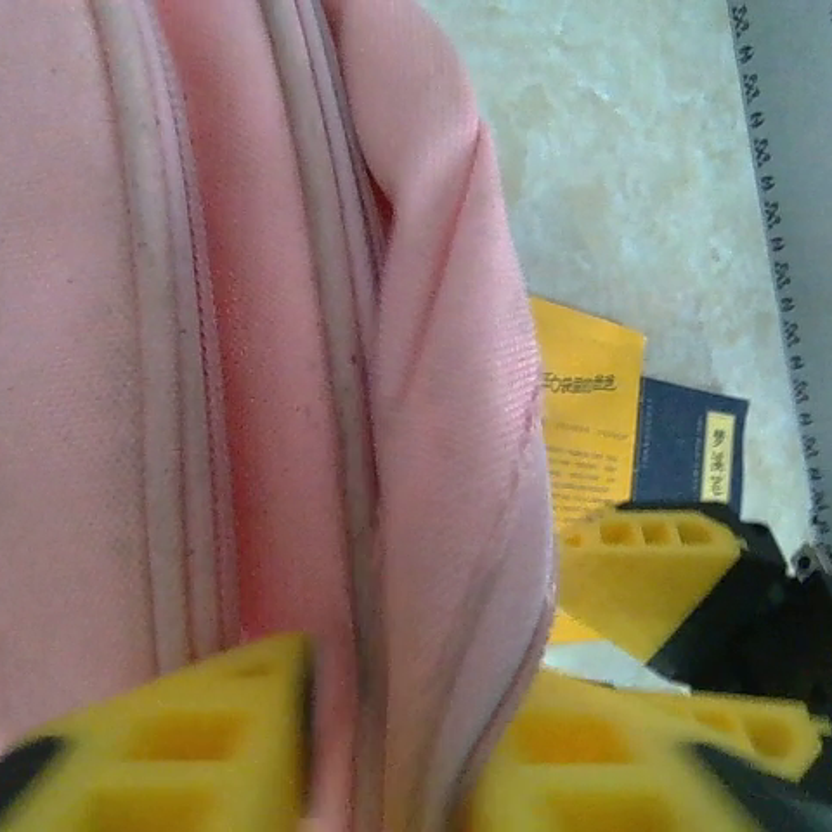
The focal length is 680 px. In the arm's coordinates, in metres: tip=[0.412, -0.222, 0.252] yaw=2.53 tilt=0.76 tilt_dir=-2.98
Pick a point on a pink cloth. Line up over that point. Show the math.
Pink cloth: at (181, 356)
Where the gripper would land: (368, 668)
Offset right in the picture ~ -0.020 m
Offset up in the picture ~ 0.044 m
Picture right, in the arm's axes = (cos(yaw), sin(yaw)) = (cos(2.53), sin(2.53)) = (-0.819, 0.574)
Picture up, in the arm's axes = (-sin(yaw), cos(yaw)) = (-0.574, -0.819)
Move = offset right * picture right + offset up * picture up = -0.020 * (-0.819, 0.574) + 0.044 * (-0.574, -0.819) = (-0.009, -0.048) m
Goal = tip + move = (0.412, -0.222) + (-0.009, -0.048) = (0.403, -0.270) m
Distance to move = sqrt((-0.009)**2 + (-0.048)**2) = 0.049 m
Already lined up (within 0.02 m)? 0.049 >= 0.02, so no
